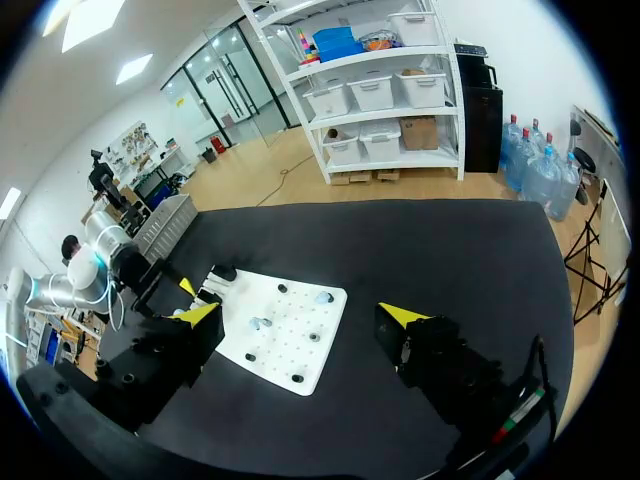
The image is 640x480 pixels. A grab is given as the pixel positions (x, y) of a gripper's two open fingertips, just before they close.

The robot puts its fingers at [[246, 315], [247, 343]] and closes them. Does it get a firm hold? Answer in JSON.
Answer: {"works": false, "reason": "misses"}

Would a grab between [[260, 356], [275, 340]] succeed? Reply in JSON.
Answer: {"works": false, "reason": "misses"}

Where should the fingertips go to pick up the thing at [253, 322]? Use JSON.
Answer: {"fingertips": [[245, 335], [282, 314]]}

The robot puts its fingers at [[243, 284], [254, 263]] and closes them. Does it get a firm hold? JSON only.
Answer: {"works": false, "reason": "misses"}

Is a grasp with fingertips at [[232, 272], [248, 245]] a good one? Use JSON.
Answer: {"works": false, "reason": "finger_hits_object"}

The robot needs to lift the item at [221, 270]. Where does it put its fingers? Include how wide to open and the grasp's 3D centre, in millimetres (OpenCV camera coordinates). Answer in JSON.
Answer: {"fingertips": [[220, 290], [243, 261]], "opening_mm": 73, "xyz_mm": [-144, 81, 382]}

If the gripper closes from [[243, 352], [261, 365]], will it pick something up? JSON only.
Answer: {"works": true}

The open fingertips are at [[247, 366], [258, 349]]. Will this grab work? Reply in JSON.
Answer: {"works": true}

